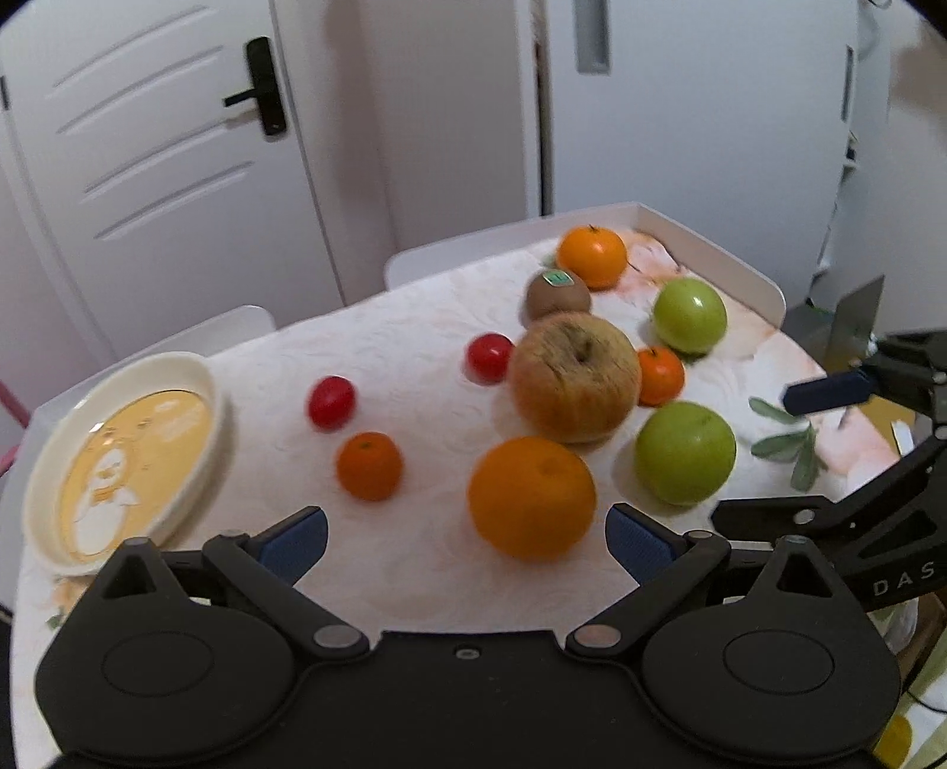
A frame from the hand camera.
To drag the red fruit at (330, 407) away from the centre of the photo, which way should it be pulled, right or left?
left
Sweeping the gripper from the image's right edge toward its left edge, which object does it meet first, the orange at (531, 492) or the apple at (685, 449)?
the apple
If the apple were slid straight up to the top edge of the photo, would it still be in the right half?
yes
As the camera sees it, on which side, right or left, is the red fruit at (330, 407) free to be touched without a sideways swipe also catching the orange at (531, 492)?
left
